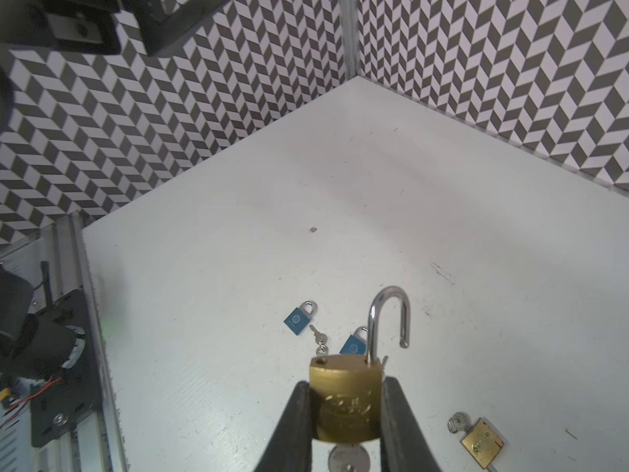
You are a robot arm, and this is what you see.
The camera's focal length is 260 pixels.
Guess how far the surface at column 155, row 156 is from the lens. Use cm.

It's roughly 62.5 centimeters from the lens.

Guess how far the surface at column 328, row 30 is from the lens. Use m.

About 0.682 meters.

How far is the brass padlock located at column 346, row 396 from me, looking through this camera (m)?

The depth is 0.080 meters.

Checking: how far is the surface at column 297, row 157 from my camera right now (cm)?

54.7 centimeters or so.

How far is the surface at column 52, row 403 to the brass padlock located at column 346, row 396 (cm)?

Close to 43.0 centimeters.

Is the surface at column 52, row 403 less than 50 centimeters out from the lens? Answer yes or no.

Yes.

